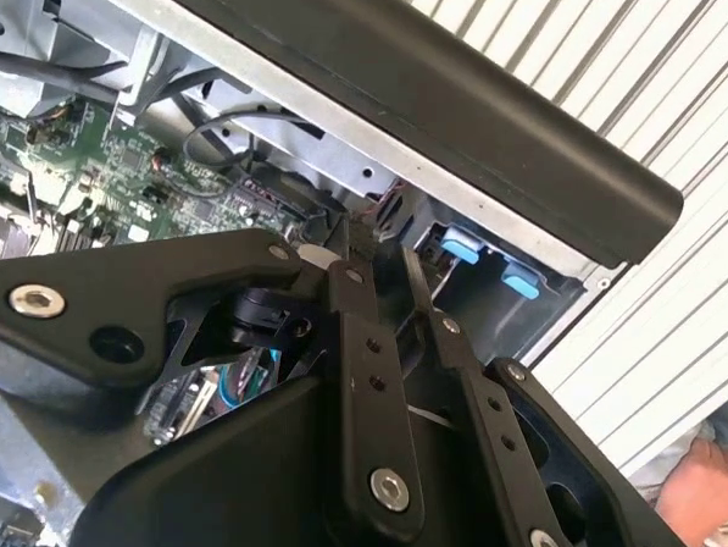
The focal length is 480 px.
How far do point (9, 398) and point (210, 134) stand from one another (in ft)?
0.96

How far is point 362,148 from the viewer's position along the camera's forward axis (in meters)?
0.17

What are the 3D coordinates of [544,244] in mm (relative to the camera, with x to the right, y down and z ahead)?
(70, -11, 188)

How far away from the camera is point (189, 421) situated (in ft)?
1.39

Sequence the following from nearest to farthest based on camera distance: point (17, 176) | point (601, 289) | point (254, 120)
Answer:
point (601, 289) < point (254, 120) < point (17, 176)

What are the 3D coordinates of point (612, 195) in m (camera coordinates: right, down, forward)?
(0.092, -0.029, 0.179)

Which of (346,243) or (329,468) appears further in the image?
(346,243)

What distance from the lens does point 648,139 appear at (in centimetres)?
33.5

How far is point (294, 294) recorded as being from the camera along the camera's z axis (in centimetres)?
10.8

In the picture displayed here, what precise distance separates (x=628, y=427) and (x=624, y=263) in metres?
0.34

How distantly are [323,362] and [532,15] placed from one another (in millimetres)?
300

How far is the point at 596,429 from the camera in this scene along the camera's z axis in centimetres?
45.2

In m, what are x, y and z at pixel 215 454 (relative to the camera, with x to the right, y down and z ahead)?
(-0.020, 0.025, 0.065)

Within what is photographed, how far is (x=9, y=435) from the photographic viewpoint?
0.208 ft

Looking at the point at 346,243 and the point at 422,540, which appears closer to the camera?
the point at 422,540

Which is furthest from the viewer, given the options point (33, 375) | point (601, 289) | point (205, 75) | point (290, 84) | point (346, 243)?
point (205, 75)

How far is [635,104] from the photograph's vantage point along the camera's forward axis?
32.5cm

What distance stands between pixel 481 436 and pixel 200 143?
1.011ft

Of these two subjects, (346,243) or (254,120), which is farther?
(254,120)

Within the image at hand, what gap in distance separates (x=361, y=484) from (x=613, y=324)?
0.40 meters

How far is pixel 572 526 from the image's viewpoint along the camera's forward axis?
9.2cm

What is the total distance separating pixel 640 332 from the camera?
404mm

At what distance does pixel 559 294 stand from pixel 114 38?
237mm
